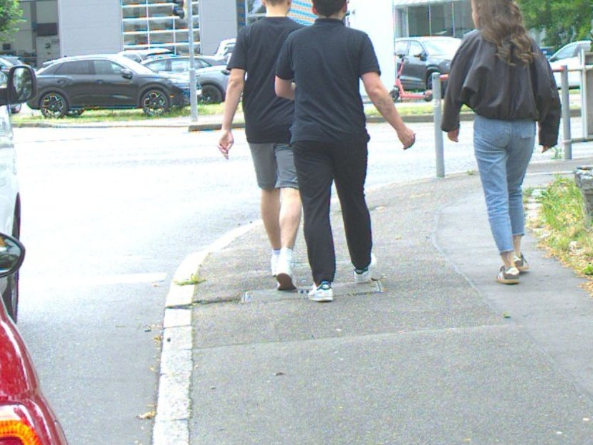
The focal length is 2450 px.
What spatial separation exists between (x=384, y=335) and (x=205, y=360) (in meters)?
0.94

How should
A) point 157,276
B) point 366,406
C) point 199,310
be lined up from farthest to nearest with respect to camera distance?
point 157,276 > point 199,310 > point 366,406

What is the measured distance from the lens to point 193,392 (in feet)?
34.9

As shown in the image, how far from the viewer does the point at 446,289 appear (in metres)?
13.6

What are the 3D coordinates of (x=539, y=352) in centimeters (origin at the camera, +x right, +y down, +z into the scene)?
(107, 57, 1096)

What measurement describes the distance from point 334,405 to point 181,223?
34.2 ft

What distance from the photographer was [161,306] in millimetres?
14760

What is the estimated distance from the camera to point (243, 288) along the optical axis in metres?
14.2

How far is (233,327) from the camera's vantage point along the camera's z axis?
41.1 ft

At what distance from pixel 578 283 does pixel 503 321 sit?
5.00ft

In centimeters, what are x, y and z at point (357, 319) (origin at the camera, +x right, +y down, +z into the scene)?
(31, 49, 1260)

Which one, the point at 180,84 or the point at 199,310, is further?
the point at 180,84

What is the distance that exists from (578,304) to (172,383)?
2.31 meters

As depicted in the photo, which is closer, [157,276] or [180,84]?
[157,276]

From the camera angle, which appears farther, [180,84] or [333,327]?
[180,84]

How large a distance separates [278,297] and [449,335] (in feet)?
6.86

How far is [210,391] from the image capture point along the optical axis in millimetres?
10609

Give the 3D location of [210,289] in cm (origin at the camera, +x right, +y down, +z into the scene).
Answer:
(-51, 39, 1453)

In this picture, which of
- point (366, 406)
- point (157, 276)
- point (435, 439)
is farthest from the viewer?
point (157, 276)

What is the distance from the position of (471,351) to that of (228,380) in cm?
112

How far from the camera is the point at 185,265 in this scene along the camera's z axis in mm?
17254

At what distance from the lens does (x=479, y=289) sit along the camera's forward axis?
44.4 ft

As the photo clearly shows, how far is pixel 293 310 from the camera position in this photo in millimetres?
13145
